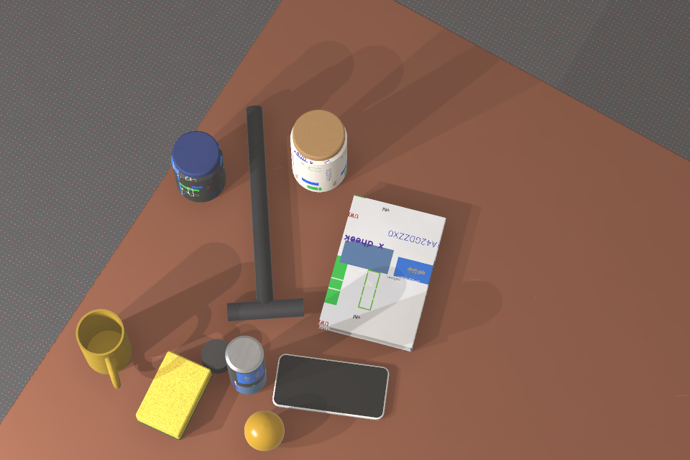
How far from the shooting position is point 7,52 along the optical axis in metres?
3.87

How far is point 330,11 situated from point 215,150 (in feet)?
1.11

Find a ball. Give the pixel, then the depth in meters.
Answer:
(264,430), 2.693 meters

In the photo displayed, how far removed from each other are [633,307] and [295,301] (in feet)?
1.61

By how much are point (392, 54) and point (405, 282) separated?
1.209ft

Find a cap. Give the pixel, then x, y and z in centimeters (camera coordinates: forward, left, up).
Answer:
(215,356), at (275.6, 18.5, -17.9)

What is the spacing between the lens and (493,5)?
3.90 meters

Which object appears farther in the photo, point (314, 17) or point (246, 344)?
point (314, 17)

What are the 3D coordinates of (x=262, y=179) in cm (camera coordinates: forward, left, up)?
(284.4, 12.1, 7.4)

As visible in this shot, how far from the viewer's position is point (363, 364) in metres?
2.78

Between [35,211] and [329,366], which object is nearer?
[329,366]

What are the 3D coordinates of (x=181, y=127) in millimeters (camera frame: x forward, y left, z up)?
(3817, 322, 202)

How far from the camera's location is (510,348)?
9.152 ft

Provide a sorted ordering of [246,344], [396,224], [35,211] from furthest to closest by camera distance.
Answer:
[35,211] > [396,224] > [246,344]

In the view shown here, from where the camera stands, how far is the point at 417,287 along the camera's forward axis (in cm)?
279.5

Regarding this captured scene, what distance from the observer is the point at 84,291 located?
12.175 ft

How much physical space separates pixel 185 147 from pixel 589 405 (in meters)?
0.68

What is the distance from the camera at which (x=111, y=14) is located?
153.26 inches

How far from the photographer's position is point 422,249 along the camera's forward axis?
2813 millimetres
